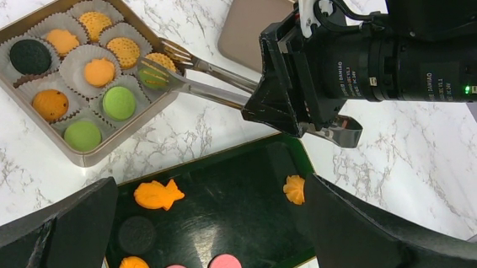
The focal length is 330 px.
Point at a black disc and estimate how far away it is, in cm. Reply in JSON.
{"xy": [137, 234], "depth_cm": 39.7}
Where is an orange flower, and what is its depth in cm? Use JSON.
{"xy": [296, 189], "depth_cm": 48.4}
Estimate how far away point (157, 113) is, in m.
0.462
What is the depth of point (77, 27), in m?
0.449
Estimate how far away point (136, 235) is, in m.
0.397
